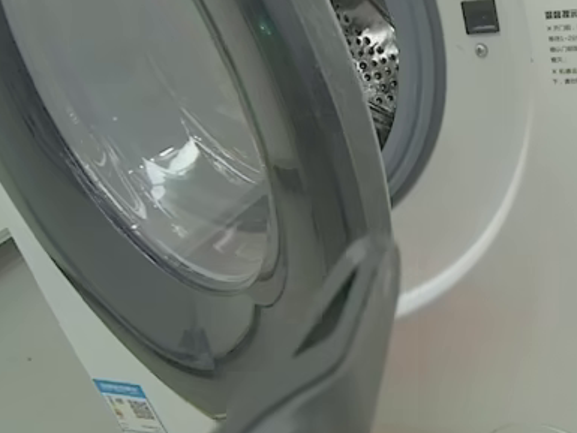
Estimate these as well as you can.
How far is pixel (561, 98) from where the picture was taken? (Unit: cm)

41.5cm.

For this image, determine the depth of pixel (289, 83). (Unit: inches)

11.8in.

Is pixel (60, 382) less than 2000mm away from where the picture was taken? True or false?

True.

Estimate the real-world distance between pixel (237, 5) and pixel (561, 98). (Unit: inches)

8.3in.

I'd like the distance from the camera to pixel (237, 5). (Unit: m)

0.298m.

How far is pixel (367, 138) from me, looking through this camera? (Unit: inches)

12.4in.

